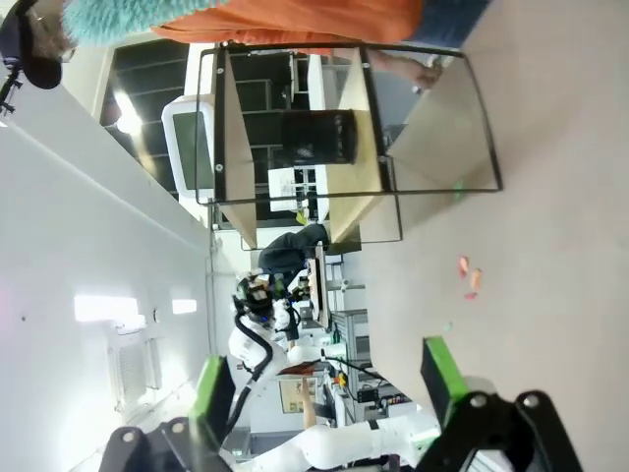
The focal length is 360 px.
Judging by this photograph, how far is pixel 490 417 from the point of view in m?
0.088

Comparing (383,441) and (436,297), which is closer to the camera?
(436,297)

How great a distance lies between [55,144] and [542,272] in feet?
8.394

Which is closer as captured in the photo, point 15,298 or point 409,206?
point 409,206

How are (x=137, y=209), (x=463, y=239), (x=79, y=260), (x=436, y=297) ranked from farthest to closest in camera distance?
(x=137, y=209)
(x=79, y=260)
(x=436, y=297)
(x=463, y=239)

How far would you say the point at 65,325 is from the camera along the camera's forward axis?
1.902 metres

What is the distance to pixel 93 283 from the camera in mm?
2322

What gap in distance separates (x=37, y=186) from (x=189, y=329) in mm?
3138

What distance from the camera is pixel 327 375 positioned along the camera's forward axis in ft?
9.347

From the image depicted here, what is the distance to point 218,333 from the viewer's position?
5450 mm

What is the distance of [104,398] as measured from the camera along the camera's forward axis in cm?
218.8

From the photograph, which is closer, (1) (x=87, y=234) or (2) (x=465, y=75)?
(2) (x=465, y=75)

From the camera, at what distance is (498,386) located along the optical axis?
16.02 inches

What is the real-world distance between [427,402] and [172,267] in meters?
3.905

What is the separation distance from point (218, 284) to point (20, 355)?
406.2 centimetres

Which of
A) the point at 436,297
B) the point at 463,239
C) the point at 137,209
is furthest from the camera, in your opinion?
the point at 137,209

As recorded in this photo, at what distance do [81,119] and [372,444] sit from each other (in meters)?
2.718

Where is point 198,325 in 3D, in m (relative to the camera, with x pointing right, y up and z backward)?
(-1.671, -1.177, -4.784)

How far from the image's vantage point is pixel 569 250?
28.1 centimetres

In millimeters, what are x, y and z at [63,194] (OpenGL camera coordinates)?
(-1714, 334, -1973)

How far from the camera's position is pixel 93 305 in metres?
2.290

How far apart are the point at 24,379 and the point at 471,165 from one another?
2.244m

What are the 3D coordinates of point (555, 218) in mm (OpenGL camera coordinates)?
(243, 25, -300)
